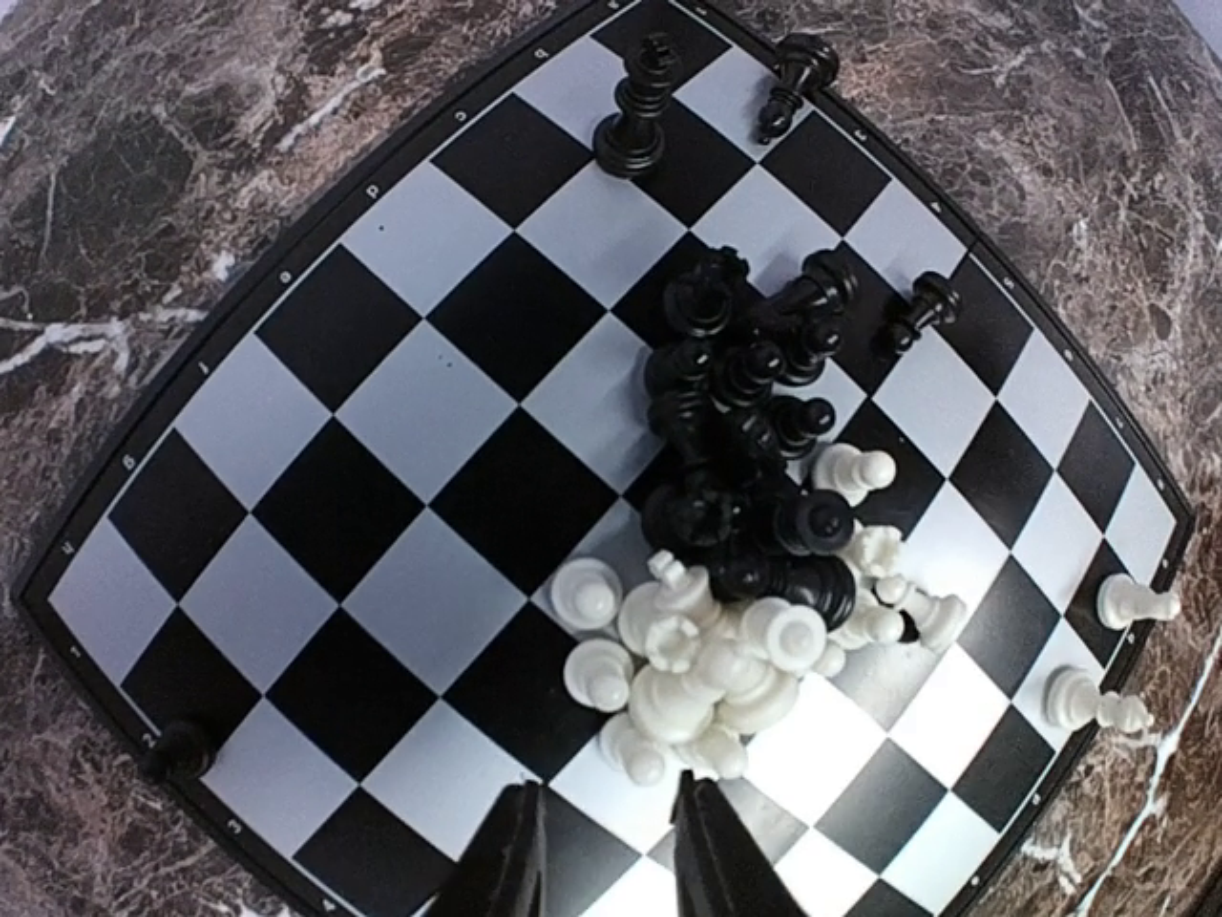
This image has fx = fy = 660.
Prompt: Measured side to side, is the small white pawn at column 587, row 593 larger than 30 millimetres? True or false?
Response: False.

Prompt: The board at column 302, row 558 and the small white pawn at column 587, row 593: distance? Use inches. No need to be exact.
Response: 3 inches.

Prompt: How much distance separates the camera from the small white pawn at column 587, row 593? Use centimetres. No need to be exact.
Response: 14 centimetres.

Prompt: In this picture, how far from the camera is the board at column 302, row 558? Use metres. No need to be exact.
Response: 0.14 metres.

